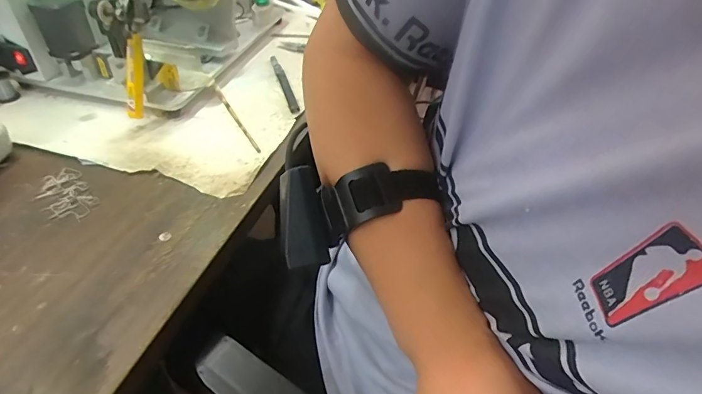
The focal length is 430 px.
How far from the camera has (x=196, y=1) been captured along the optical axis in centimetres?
50.9

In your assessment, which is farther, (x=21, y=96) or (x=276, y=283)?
(x=21, y=96)

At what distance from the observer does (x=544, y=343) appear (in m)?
0.211

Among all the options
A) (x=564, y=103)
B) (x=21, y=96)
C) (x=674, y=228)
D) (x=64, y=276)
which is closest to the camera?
(x=674, y=228)

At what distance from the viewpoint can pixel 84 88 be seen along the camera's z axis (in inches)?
20.27

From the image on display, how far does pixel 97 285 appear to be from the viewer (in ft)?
1.084

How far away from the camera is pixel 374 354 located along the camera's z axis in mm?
361

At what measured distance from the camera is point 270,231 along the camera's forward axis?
1.454 ft

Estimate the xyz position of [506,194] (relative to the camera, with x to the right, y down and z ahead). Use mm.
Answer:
(84, -2, 231)

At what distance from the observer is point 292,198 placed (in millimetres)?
298

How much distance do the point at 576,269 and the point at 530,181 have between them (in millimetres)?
49

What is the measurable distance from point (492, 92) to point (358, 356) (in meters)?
0.246

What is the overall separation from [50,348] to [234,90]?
36.9 cm

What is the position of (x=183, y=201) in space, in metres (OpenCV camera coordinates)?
(-0.159, 0.004, 0.406)

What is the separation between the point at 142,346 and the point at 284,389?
106 mm

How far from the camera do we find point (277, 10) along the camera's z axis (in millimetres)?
714

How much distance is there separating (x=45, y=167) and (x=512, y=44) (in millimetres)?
438

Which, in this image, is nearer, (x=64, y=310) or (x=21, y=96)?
(x=64, y=310)

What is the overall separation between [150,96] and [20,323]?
0.270 meters

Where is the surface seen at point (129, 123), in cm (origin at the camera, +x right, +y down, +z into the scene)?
(-24.8, -8.2, 47.9)

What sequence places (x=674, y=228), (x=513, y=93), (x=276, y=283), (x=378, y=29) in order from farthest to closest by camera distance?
(x=276, y=283) > (x=378, y=29) > (x=513, y=93) > (x=674, y=228)

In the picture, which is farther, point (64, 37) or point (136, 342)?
point (64, 37)

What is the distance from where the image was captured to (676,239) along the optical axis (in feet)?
0.484
